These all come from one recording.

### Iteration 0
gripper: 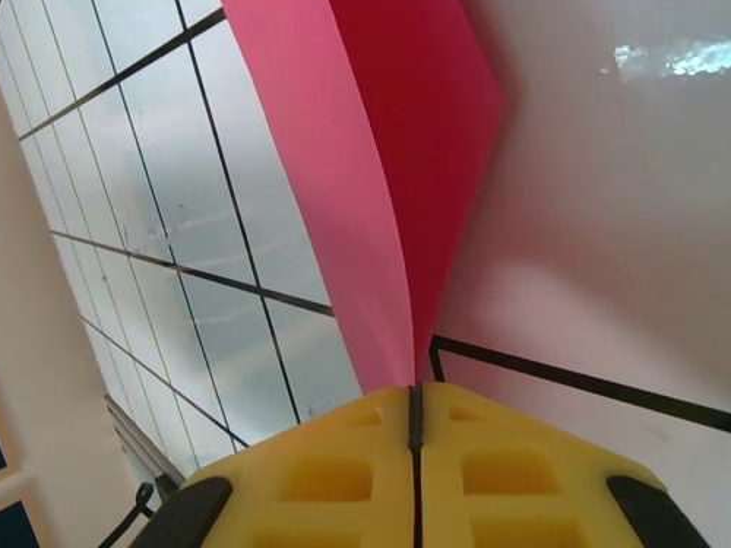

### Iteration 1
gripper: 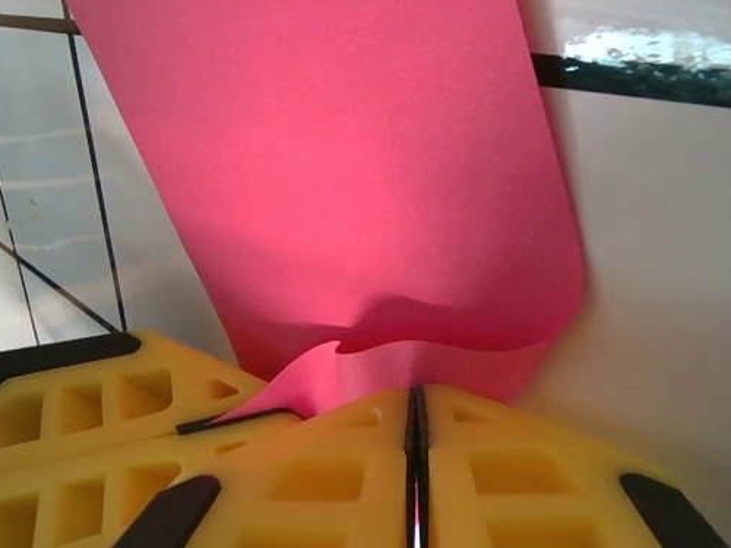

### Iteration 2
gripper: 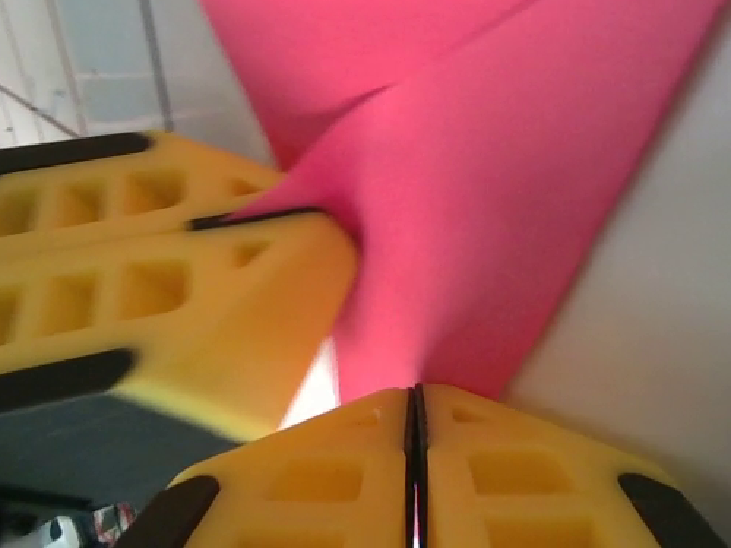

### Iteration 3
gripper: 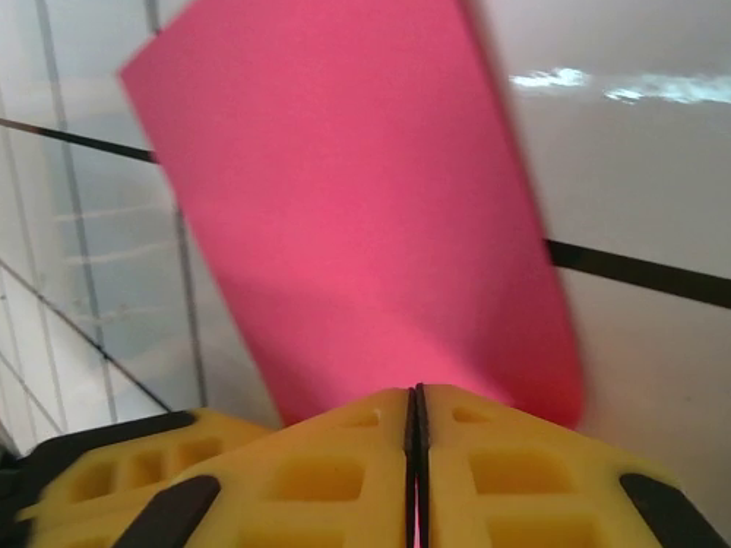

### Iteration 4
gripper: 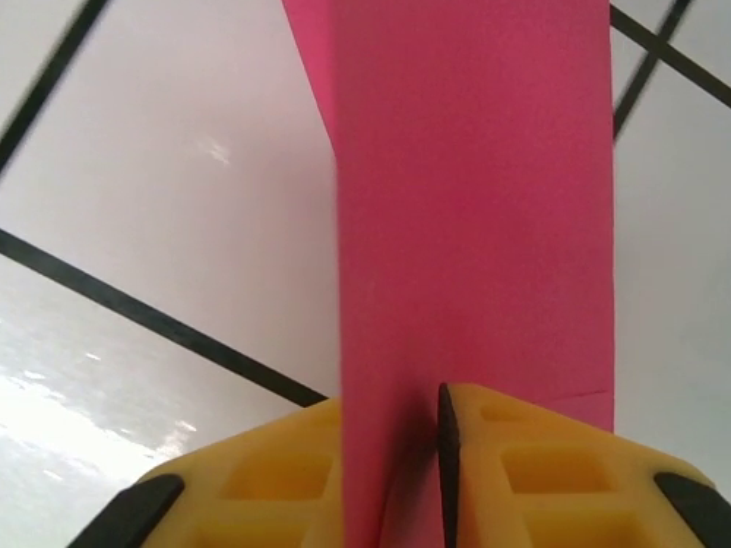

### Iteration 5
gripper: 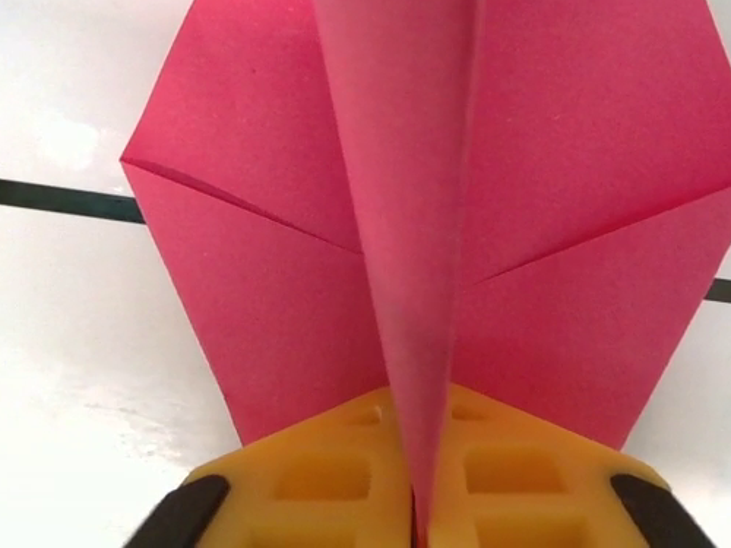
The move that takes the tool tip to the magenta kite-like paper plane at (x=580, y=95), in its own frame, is three centimetres to the right, five centimetres up and two centimetres forward.
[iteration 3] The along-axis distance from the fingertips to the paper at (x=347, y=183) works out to four centimetres.
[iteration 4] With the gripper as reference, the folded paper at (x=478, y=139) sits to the right.
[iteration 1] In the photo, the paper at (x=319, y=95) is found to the left of the gripper.
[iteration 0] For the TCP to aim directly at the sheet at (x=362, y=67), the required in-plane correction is one centimetre to the left and five centimetres up.
